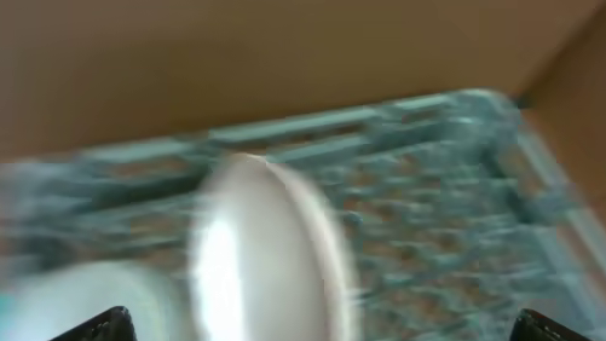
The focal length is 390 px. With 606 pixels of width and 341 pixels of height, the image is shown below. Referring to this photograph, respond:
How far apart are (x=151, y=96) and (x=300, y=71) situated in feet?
0.468

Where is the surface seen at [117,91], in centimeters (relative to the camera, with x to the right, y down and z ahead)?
(-16.1, -6.9, 35.1)

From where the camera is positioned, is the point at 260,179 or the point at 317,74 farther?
the point at 317,74

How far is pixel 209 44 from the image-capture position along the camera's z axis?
338 mm

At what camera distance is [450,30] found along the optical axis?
16.25 inches

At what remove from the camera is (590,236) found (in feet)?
1.293

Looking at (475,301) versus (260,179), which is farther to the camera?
(475,301)

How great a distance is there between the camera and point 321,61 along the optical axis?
1.299 feet

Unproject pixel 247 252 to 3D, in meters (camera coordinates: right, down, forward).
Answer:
(-0.045, 0.066, 0.319)

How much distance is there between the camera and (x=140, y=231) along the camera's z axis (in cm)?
37.7

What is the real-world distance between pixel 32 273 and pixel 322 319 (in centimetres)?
22.5

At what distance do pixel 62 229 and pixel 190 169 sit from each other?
0.378ft

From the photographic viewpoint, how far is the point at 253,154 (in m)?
0.386

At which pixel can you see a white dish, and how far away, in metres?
(276,271), 0.288 metres

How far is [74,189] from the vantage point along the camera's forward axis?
1.088 feet

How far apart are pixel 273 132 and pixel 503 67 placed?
32.0cm

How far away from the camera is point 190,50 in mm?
338

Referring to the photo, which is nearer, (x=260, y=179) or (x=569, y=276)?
(x=260, y=179)
